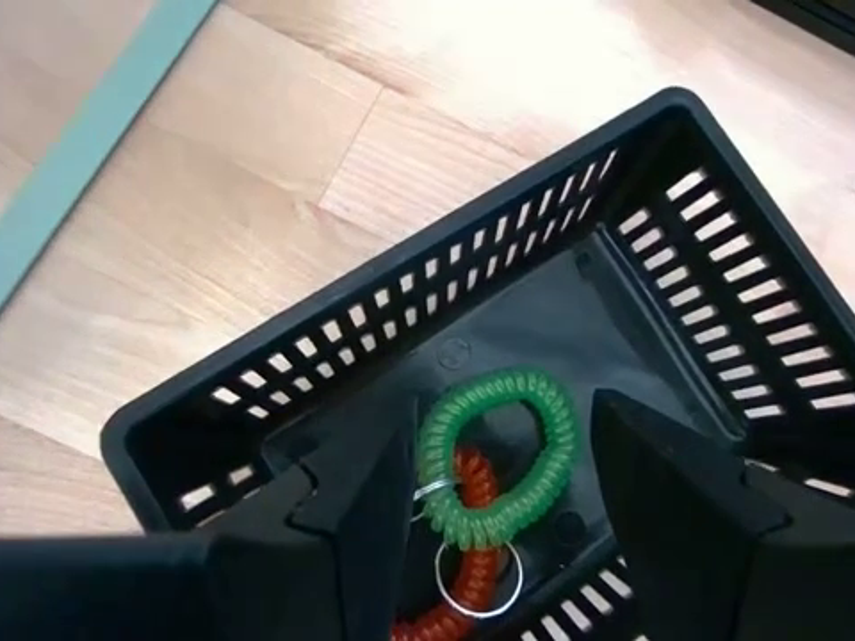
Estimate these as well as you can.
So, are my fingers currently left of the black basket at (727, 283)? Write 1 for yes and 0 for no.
1
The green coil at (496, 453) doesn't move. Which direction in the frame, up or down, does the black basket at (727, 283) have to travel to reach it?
down
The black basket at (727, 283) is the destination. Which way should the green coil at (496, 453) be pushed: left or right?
right
